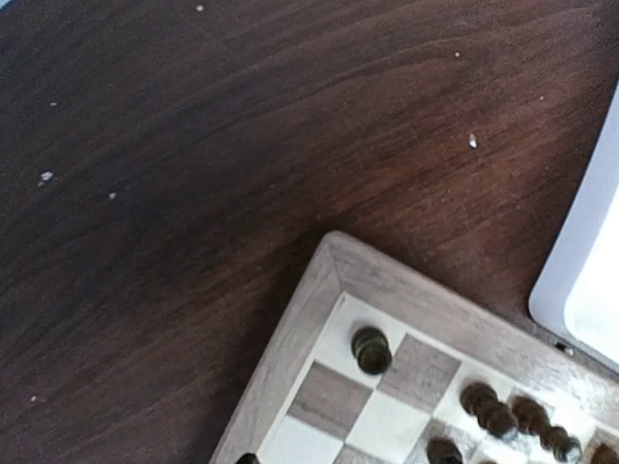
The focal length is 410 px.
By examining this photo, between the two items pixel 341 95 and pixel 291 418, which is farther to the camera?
pixel 341 95

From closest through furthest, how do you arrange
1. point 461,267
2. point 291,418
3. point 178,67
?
1. point 291,418
2. point 461,267
3. point 178,67

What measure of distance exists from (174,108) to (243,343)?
0.135 m

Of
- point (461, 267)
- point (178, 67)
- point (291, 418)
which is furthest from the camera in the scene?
point (178, 67)

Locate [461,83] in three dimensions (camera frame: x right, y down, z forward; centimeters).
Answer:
(8.2, -8.4, 20.6)

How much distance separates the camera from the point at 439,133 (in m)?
0.205

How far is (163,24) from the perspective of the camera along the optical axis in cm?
22.4

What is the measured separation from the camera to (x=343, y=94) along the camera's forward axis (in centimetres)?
21.0

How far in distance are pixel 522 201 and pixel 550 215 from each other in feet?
0.062

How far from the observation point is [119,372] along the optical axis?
209 mm

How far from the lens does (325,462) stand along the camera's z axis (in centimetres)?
17.2

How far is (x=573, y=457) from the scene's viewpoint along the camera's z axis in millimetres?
121

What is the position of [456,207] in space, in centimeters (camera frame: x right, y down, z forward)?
(7.5, -1.3, 20.1)

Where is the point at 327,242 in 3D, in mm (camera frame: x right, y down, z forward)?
(8, 5, 180)

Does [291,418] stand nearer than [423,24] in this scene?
Yes

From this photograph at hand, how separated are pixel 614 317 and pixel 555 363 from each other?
2.32 inches

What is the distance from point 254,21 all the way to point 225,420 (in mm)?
225

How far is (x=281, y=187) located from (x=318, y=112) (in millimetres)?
45

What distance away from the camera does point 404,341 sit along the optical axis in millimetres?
174

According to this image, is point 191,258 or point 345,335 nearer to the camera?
point 345,335

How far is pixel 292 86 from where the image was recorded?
0.699 ft

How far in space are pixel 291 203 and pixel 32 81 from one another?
20.9 cm

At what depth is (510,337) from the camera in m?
0.170
